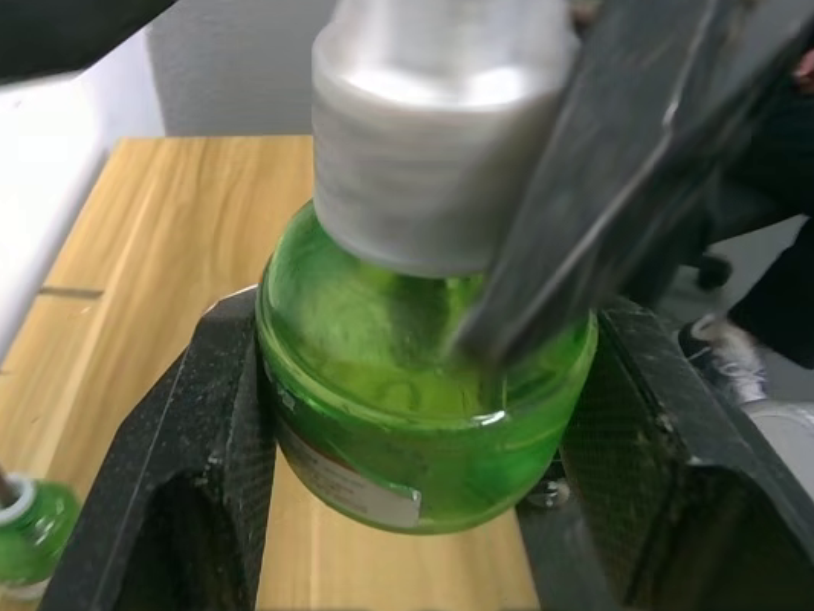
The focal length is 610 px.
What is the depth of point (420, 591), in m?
0.260
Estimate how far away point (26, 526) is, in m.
0.249
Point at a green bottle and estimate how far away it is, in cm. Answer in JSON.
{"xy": [413, 440], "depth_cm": 6.2}
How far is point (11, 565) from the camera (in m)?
0.249
